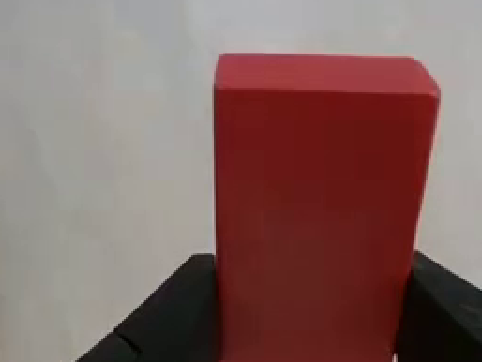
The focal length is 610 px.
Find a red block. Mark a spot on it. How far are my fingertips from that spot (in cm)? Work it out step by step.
Where the fingertips would meet: pixel (318, 288), depth: about 10.9 cm
Red block: pixel (325, 119), depth: about 8.1 cm
Ahead = object depth - fingertip depth = 8.1 - 10.9 = -2.8 cm
Right of the fingertips: about -0.2 cm
Down from the fingertips: about -2.7 cm
Distance = sqrt(ahead^2 + right^2 + down^2) = sqrt((-2.8)^2 + (-0.2)^2 + (-2.7)^2) = 3.9 cm
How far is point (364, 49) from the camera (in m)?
0.31
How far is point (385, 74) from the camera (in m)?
0.09
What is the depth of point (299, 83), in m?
0.08
